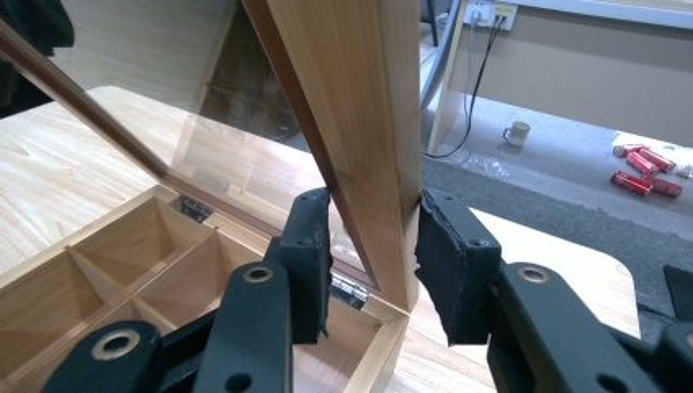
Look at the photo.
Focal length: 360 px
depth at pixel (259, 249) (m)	0.245
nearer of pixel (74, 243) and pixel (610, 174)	pixel (74, 243)
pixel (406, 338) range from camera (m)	0.279
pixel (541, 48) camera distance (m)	1.258
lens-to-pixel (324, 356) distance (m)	0.257
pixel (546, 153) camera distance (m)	1.771
